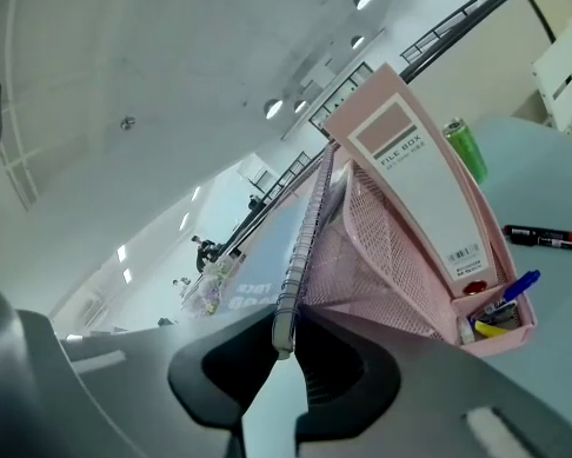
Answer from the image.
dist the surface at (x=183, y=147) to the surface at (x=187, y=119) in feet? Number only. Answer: 2.2
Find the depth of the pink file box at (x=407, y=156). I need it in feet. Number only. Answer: 0.3
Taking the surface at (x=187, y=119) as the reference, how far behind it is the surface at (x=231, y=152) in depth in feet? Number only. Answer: 3.2
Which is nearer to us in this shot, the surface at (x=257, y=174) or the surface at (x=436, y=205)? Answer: surface at (x=436, y=205)
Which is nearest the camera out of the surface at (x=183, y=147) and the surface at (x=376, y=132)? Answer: surface at (x=376, y=132)
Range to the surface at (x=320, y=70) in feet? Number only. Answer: 13.9
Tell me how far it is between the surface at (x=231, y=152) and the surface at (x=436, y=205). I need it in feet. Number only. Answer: 14.4
